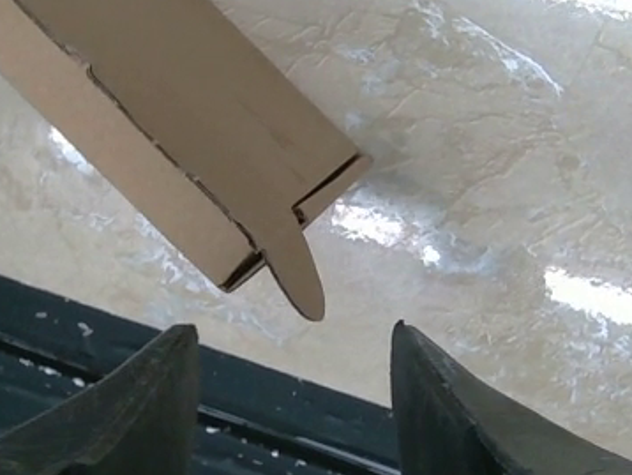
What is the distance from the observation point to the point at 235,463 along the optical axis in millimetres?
344

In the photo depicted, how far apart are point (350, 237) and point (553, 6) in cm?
12.4

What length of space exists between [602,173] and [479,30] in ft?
0.249

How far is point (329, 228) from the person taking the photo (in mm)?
310

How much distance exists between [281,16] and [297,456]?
20.5cm

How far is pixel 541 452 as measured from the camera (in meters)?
0.080

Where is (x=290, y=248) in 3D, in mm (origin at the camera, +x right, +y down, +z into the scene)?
(-6, 3, 168)

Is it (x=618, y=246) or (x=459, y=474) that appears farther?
(x=618, y=246)

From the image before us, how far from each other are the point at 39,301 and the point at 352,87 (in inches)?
7.49

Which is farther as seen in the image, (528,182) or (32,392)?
(32,392)

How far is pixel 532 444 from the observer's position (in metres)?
0.083

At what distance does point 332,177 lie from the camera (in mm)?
236

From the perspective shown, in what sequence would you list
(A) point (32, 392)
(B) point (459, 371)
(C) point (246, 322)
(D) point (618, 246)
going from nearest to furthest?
1. (B) point (459, 371)
2. (D) point (618, 246)
3. (C) point (246, 322)
4. (A) point (32, 392)

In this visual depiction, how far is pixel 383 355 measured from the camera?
1.047 ft

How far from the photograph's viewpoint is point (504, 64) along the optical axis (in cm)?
28.1

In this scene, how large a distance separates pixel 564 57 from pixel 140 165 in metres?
0.186

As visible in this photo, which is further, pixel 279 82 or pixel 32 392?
pixel 32 392

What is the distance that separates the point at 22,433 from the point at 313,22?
0.780ft

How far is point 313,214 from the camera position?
7.53 inches

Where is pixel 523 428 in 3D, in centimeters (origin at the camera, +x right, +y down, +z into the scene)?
(2.7, 2.5, 8.9)

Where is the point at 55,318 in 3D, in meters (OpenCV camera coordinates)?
(-0.133, 0.041, 0.349)

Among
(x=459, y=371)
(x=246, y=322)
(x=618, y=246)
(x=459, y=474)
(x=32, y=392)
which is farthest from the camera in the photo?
(x=32, y=392)

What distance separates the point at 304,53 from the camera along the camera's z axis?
29.5 centimetres
